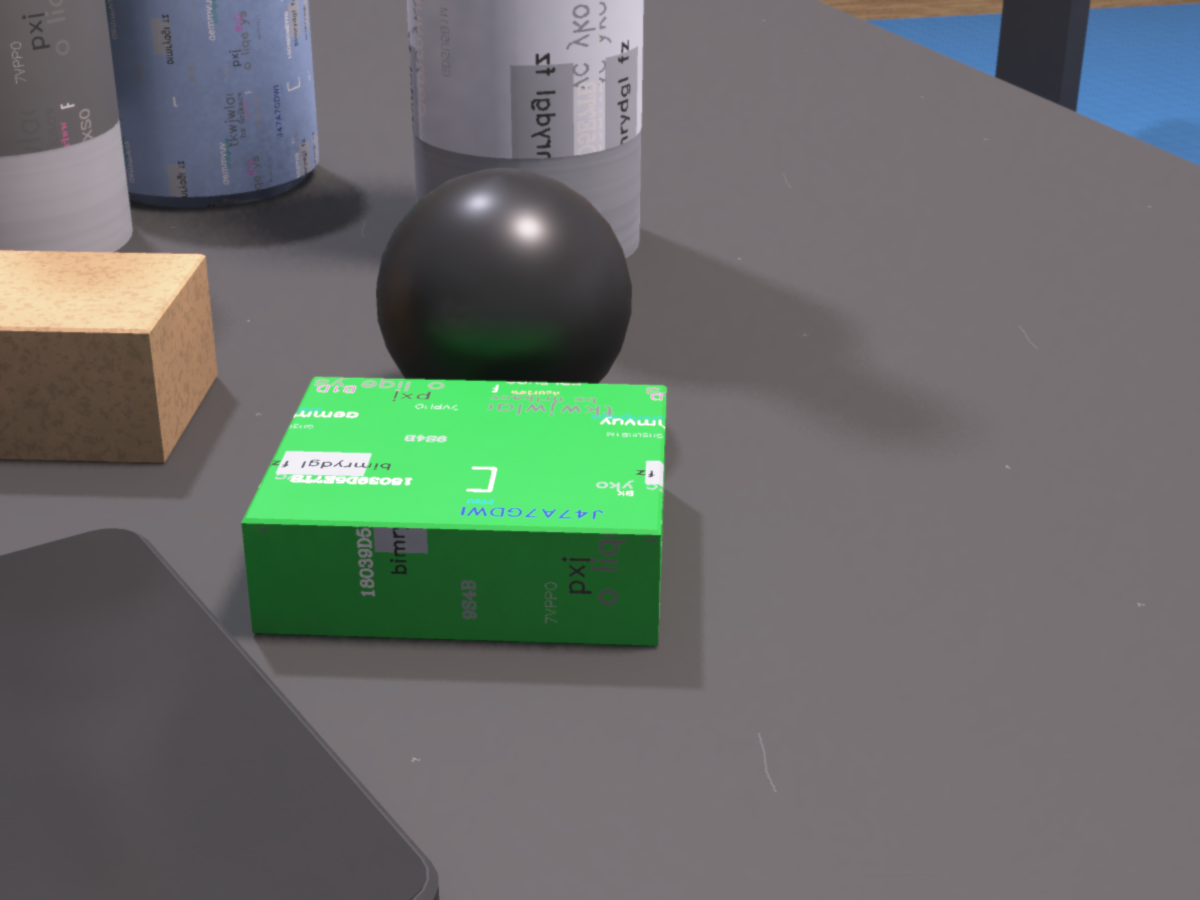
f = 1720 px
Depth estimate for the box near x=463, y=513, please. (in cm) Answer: 35.4 centimeters
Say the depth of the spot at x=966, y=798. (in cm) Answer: 31.5 centimeters
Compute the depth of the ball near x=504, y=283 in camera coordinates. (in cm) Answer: 41.6 centimeters
